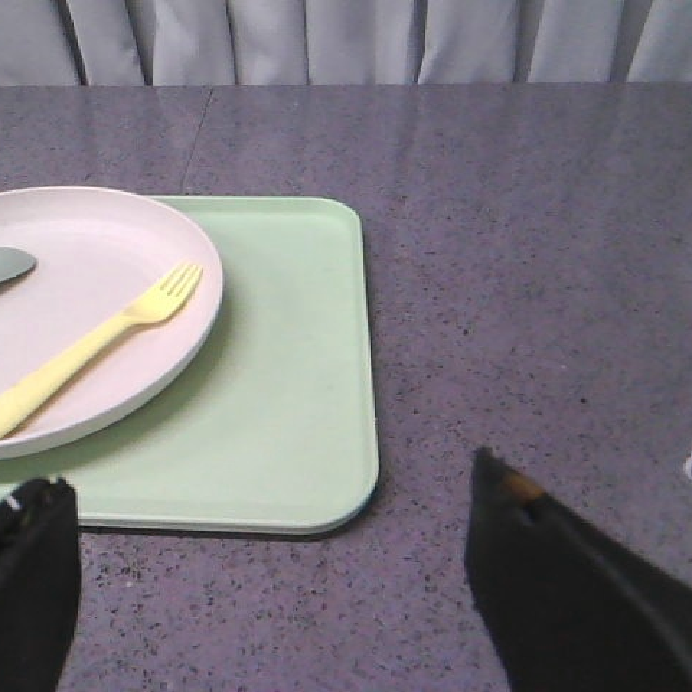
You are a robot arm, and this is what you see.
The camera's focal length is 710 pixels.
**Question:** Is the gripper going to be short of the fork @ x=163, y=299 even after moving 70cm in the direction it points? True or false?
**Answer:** False

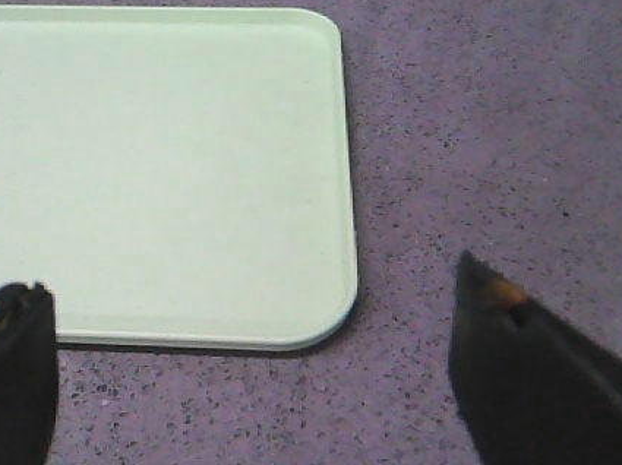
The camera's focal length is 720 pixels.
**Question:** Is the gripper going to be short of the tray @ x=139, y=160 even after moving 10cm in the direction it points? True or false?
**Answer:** True

